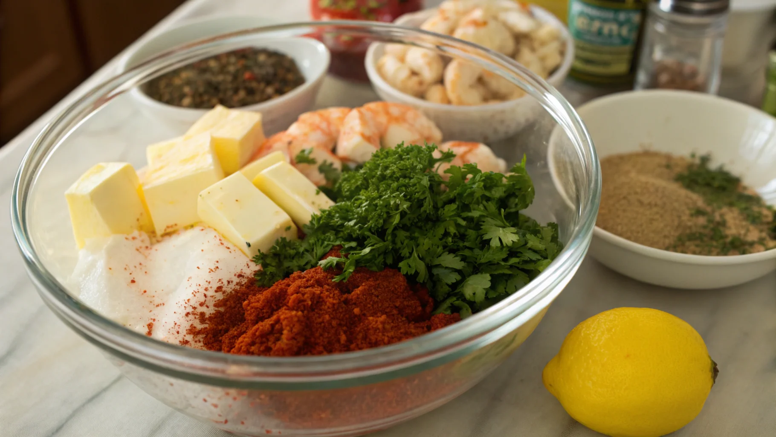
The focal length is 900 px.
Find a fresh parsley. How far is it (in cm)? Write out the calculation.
Pixel: (426, 229)
Endpoints: (261, 252), (556, 231)
Size in the image = sqrt((556 - 261)**2 + (252 - 231)**2) = 296 px
True size ~ 13.4 cm
Distance = focal length * true size / size in the image = 900 * 13.4 / 296 = 40.7 cm
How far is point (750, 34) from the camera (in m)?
0.597
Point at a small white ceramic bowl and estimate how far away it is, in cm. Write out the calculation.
Pixel: (223, 25)
Endpoints: (122, 62), (325, 76)
Size in the image = sqrt((325 - 122)**2 + (76 - 62)**2) = 203 px
True size ~ 13.1 cm
Distance = focal length * true size / size in the image = 900 * 13.1 / 203 = 58.1 cm
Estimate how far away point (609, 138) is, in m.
0.545
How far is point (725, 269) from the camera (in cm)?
43.2
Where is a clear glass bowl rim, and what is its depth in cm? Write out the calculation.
Pixel: (304, 365)
Endpoints: (20, 249), (597, 207)
Size in the image = sqrt((597 - 20)**2 + (249 - 207)**2) = 579 px
True size ~ 22.6 cm
Distance = focal length * true size / size in the image = 900 * 22.6 / 579 = 35.1 cm
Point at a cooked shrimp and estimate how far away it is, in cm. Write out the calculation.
Pixel: (383, 129)
Endpoints: (337, 141), (433, 122)
Size in the image = sqrt((433 - 337)**2 + (141 - 122)**2) = 98 px
True size ~ 5.4 cm
Distance = focal length * true size / size in the image = 900 * 5.4 / 98 = 49.6 cm
